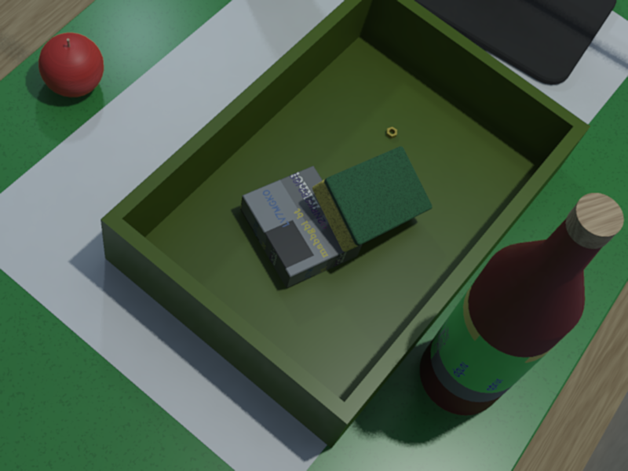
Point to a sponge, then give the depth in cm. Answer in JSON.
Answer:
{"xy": [371, 198], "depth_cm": 83.8}

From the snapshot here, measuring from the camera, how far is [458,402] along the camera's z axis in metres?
0.797

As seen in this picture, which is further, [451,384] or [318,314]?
[318,314]

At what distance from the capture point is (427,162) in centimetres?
93.2

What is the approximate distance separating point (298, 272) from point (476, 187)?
0.215 m

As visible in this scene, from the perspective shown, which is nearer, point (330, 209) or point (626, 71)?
point (330, 209)

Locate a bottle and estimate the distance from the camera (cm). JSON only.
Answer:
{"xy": [516, 311], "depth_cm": 64.9}

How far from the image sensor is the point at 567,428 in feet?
5.515

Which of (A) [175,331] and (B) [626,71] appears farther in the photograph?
(B) [626,71]

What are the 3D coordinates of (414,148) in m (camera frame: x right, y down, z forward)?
(0.099, -0.086, 0.938)

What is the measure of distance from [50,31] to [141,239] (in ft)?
4.174

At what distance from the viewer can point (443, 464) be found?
0.800 metres

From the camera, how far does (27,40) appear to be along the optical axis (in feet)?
6.198

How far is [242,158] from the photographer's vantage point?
904mm

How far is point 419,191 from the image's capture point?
872 millimetres

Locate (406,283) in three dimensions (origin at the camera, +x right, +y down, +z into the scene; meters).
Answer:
(0.085, 0.044, 0.868)

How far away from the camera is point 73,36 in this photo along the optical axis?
87.9 centimetres

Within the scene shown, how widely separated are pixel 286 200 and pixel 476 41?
0.305 m

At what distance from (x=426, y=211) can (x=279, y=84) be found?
0.607 ft
